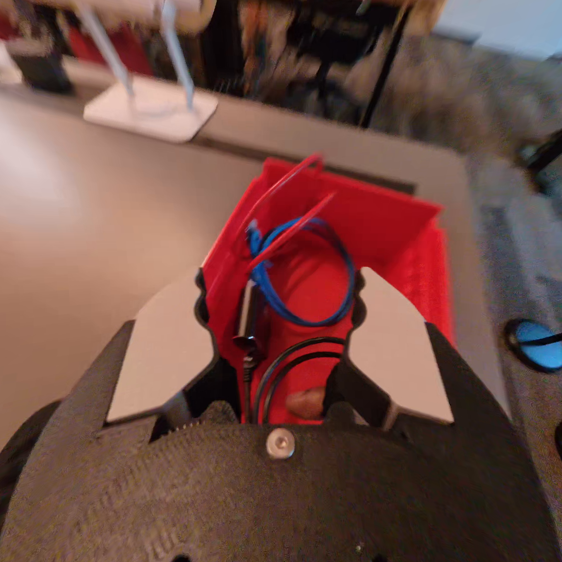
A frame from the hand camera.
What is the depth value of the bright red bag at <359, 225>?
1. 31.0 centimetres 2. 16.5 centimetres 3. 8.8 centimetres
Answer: 1. 31.0 centimetres
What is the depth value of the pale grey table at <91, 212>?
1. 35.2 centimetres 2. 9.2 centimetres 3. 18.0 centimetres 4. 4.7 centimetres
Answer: 1. 35.2 centimetres
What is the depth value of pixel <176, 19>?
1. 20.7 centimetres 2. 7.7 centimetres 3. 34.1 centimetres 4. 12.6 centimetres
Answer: 3. 34.1 centimetres
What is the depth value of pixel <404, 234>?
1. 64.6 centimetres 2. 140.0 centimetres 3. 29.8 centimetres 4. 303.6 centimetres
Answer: 3. 29.8 centimetres
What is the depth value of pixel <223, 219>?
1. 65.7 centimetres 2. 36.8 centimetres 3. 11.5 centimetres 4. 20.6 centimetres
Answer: 2. 36.8 centimetres
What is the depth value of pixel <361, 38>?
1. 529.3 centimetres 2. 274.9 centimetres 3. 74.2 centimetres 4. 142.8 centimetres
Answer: 4. 142.8 centimetres
